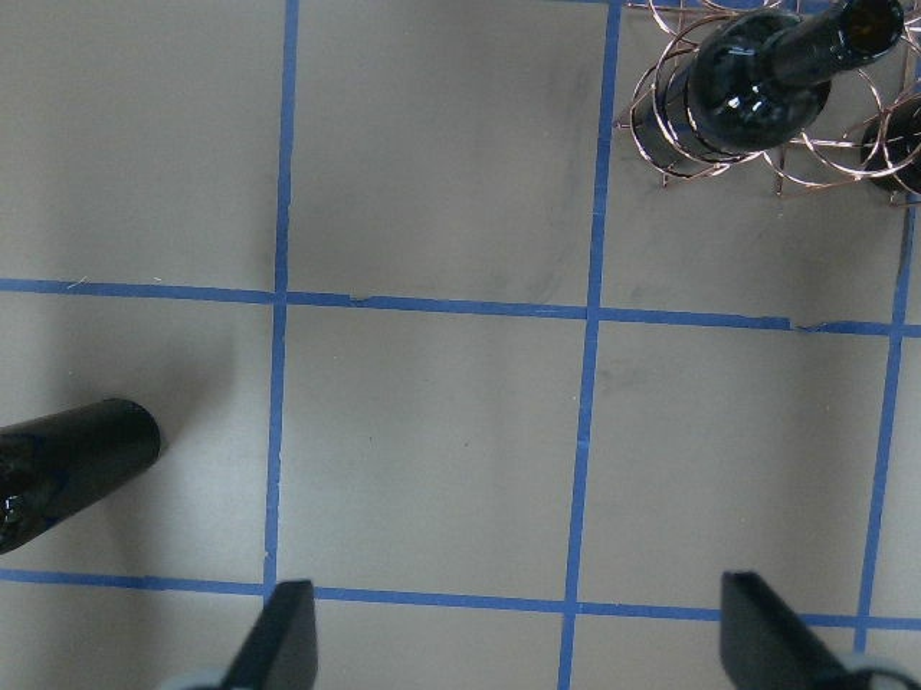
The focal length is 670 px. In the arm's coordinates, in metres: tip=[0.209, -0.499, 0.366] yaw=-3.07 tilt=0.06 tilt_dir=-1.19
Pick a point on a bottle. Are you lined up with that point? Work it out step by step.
Bottle: at (68, 459)
Going straight down, the gripper lands at: (490, 403)
Offset right in the picture ≈ -0.263 m
Offset up in the picture ≈ -0.016 m
Picture right, in the arm's axes = (cos(yaw), sin(yaw)) = (cos(-3.07), sin(-3.07)) = (-0.997, -0.072)
Picture up, in the arm's axes = (-sin(yaw), cos(yaw)) = (0.072, -0.997)
Move = offset right * picture right + offset up * picture up = -0.263 * (-0.997, -0.072) + (-0.016) * (0.072, -0.997) = (0.261, 0.035) m
New position = tip + move = (0.209, -0.499) + (0.261, 0.035) = (0.470, -0.464) m
Distance to move = sqrt(0.261^2 + 0.035^2) = 0.263 m
Lined up (within 0.02 m)? 0.263 >= 0.02, so no
